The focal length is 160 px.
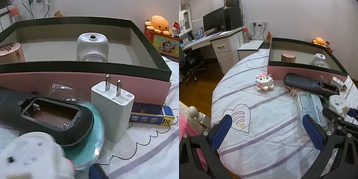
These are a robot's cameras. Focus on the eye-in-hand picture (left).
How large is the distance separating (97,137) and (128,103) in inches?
1.58

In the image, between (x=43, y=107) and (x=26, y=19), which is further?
(x=26, y=19)

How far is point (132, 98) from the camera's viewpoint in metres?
0.14

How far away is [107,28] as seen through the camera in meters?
0.36

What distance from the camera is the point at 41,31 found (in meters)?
0.37

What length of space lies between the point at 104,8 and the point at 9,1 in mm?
822

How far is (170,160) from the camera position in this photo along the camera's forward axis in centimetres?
14.2

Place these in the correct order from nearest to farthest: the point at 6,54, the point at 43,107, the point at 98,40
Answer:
the point at 43,107
the point at 6,54
the point at 98,40

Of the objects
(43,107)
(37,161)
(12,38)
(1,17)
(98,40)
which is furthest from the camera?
(1,17)

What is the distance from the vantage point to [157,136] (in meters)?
0.17

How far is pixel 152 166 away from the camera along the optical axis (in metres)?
0.14

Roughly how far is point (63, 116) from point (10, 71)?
9.7 centimetres

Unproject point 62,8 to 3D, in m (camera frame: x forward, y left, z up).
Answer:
(1.234, 0.178, 0.697)

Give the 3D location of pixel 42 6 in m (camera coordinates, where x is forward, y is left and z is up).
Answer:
(1.222, 0.342, 0.739)

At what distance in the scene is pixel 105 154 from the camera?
0.477 ft

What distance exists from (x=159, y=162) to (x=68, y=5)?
1344 millimetres

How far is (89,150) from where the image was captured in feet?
0.39

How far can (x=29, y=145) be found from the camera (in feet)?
0.29

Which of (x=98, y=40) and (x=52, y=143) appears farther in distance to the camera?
(x=98, y=40)

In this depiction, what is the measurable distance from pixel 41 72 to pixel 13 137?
8.1 centimetres

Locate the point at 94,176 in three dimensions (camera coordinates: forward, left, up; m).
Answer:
(0.095, -0.005, -0.056)

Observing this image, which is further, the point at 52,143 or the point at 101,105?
the point at 101,105

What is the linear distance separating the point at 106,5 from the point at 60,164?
1.34 metres
